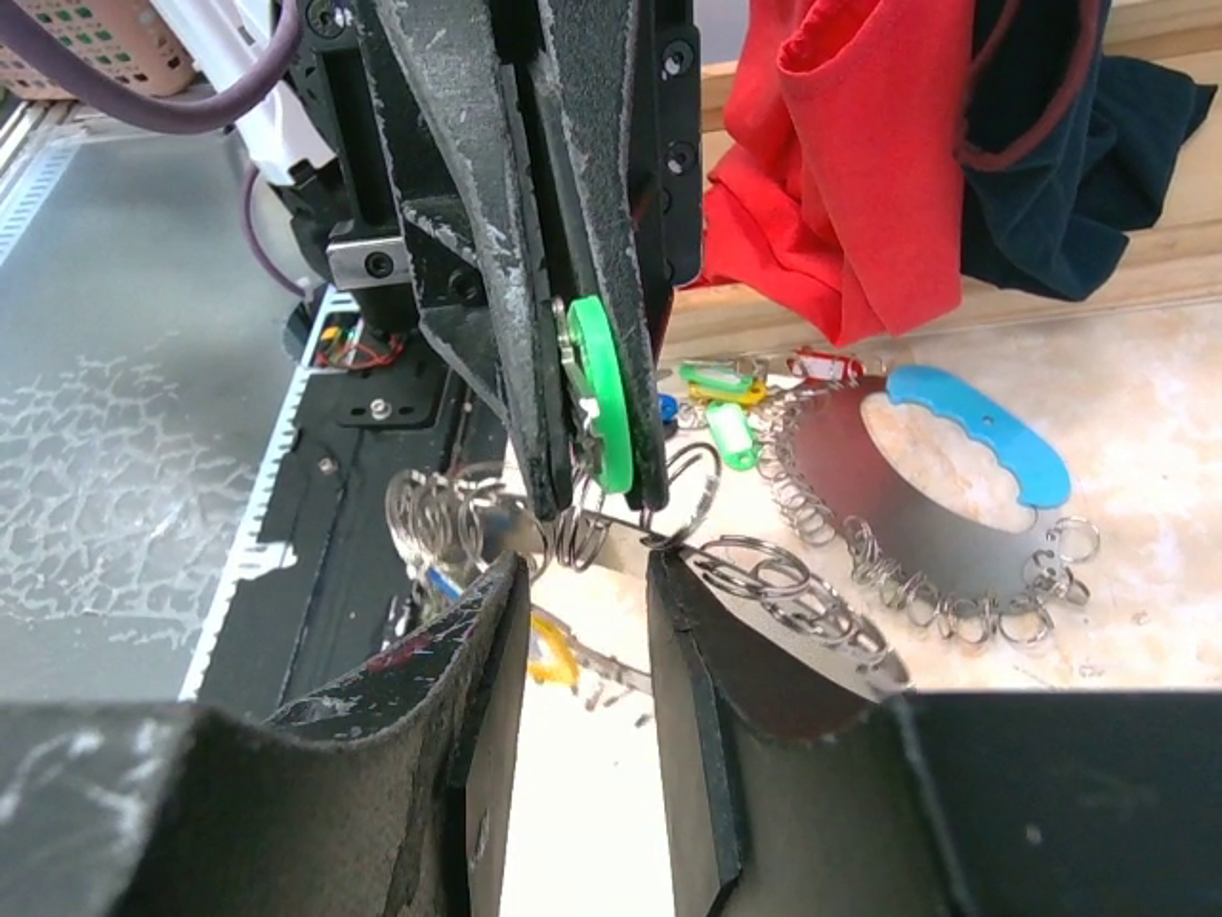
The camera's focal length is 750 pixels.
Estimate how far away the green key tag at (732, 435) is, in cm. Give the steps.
Physical size ~ 4.4 cm
Edges: (721, 403), (744, 470)
Size in pixels = sqrt((744 - 721)**2 + (470 - 403)**2) = 71 px
Distance from the camera = focal length * physical size / size in pixels = 750 * 4.4 / 71 = 46.5 cm
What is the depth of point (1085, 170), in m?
0.426
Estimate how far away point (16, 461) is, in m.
0.537
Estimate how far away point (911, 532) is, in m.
0.397
